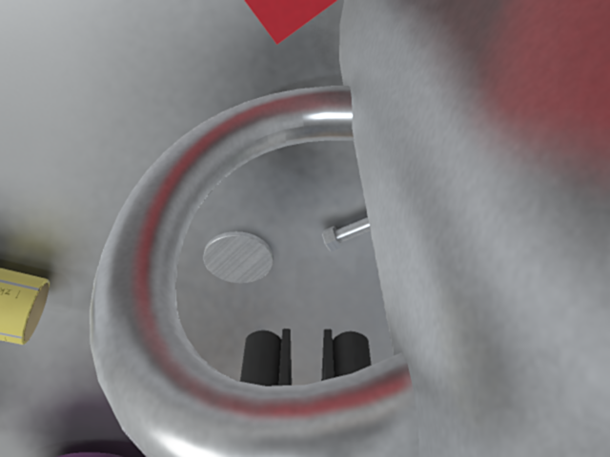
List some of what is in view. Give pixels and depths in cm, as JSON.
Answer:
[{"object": "bolt", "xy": [344, 233], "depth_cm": 13.4}, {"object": "coin", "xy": [238, 257], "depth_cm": 14.3}, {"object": "mug", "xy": [451, 238], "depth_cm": 3.4}]

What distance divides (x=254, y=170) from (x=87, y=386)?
137mm

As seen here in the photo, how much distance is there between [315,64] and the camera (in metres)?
0.104

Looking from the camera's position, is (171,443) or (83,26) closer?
(171,443)

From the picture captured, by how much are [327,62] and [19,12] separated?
6.6cm

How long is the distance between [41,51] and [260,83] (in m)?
0.049

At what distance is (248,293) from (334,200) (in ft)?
0.162

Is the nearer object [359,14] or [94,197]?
[359,14]

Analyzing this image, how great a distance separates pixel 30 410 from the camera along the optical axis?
0.211 meters

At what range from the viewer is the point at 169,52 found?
0.102 meters

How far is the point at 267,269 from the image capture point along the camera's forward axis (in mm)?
147

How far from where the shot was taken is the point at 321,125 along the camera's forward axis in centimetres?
8.2

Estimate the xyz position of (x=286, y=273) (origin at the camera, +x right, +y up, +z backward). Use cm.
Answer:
(-0.6, -1.5, -15.2)

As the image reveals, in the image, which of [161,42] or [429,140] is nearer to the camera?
[429,140]

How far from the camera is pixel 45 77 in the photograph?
105mm

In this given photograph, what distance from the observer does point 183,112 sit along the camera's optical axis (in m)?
0.112

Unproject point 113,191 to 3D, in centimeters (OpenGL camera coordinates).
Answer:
(-5.3, 1.0, -12.8)

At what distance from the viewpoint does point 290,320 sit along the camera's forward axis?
16.9 cm
